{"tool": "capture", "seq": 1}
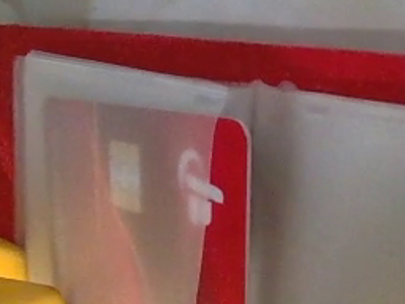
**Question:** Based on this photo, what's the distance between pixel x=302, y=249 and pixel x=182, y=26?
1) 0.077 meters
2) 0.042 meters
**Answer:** 2

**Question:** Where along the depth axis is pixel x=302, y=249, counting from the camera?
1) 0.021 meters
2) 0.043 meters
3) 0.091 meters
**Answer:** 3

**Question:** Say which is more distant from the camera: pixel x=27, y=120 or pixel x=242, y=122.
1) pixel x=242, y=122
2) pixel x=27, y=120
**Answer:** 2

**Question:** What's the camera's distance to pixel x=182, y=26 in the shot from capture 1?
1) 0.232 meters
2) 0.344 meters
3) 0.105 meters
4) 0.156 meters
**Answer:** 3

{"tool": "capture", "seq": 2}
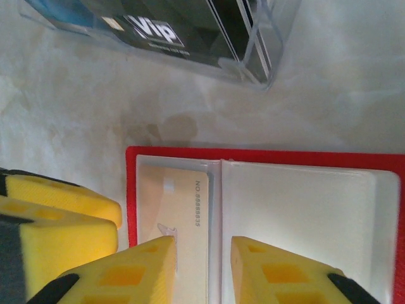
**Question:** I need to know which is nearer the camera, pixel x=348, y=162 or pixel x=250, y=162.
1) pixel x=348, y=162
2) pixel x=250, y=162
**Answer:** 1

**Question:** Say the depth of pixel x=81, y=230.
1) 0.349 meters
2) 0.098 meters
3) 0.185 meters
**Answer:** 2

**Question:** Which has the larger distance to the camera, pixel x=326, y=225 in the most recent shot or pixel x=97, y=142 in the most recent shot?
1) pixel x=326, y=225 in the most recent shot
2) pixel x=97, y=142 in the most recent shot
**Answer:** 2

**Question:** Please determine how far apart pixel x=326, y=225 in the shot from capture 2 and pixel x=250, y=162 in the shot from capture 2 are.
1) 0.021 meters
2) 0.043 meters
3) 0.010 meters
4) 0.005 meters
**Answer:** 2

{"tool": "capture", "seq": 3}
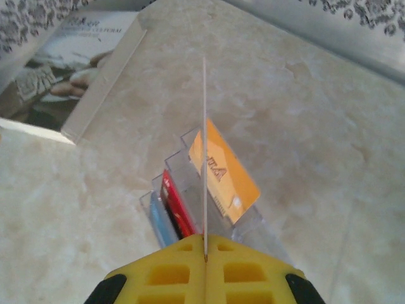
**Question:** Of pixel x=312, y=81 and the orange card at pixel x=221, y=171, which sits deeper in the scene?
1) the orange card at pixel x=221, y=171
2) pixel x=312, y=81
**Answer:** 2

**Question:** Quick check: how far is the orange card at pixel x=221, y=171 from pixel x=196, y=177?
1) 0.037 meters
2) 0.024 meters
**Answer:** 1

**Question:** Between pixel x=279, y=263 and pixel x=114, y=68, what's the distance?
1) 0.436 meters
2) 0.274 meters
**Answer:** 1

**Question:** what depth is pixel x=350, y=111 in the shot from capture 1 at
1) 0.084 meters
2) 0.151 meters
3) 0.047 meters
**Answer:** 1

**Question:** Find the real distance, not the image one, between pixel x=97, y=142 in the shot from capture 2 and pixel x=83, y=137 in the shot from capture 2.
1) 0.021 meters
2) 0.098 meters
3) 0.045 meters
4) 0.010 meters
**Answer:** 1

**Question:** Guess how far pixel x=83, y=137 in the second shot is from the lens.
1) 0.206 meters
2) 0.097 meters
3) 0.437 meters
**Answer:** 1

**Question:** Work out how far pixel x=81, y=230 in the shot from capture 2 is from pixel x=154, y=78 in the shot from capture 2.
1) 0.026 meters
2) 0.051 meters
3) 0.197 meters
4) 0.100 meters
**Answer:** 4

